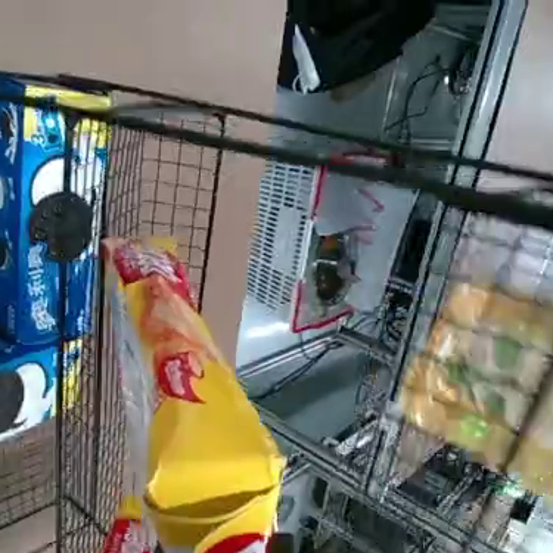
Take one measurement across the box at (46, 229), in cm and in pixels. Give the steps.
Physical size ≈ 17.4 cm
Edge pixels: (45, 341), (49, 88)
Apparent size = √((49 - 45)² + (341 - 88)²) = 253 px
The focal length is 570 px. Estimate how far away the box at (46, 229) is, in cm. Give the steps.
Distance from the camera = focal length · physical size / apparent size = 570 · 17.4 / 253 = 39.2 cm
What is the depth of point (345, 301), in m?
1.75
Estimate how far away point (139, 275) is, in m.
0.20
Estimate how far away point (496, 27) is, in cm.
100.2
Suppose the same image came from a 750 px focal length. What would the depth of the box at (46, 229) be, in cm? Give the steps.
Distance from the camera = focal length · physical size / apparent size = 750 · 17.4 / 253 = 51.6 cm
